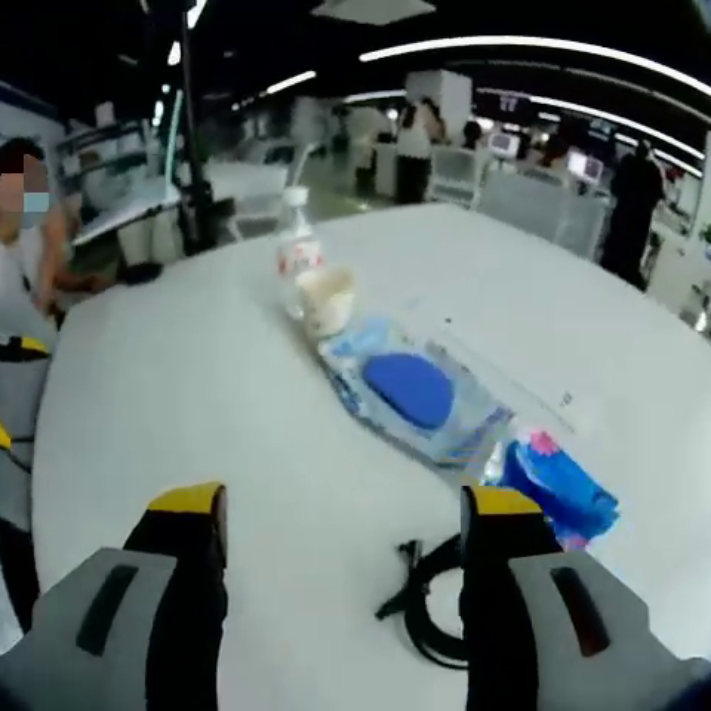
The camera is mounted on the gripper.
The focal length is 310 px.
What width must the gripper clear to close on the cup at column 326, row 289, in cm? Don't use digits.
Six centimetres.
Estimate the distance from the camera to the bottle at column 299, row 248. Use cm. Don't use digits.
Thirty-seven centimetres.
The bottle at column 299, row 248 from the cup at column 326, row 289, distance, in cm? Don't use digits.
Seven centimetres.
how far away is the cup at column 326, row 289 from the camera in this shot
Use cm. Don't use digits.
Thirty-five centimetres.
